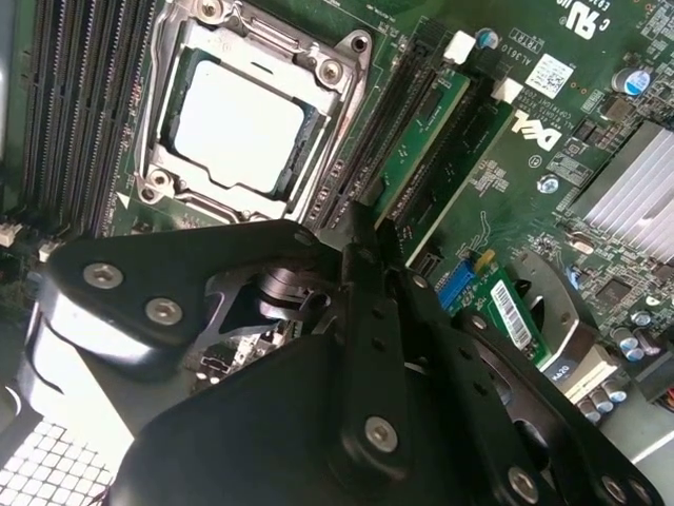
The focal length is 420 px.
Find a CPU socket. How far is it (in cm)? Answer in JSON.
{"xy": [249, 118], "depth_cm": 15.8}
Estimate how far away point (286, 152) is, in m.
0.165
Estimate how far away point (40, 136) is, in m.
0.174
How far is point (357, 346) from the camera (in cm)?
8.2
